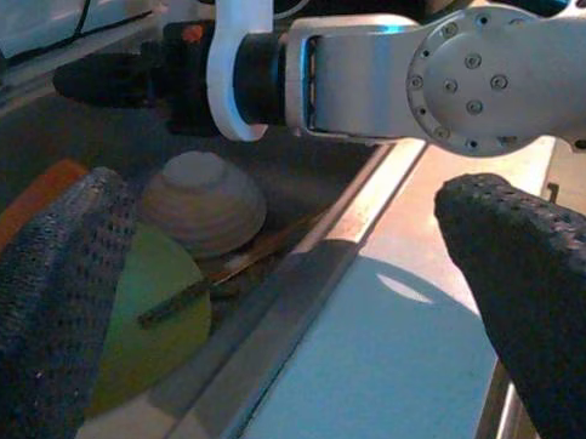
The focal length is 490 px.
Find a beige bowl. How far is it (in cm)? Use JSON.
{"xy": [203, 204], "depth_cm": 53.3}
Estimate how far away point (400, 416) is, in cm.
18.5
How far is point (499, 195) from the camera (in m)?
0.087
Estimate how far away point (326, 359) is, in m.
0.209
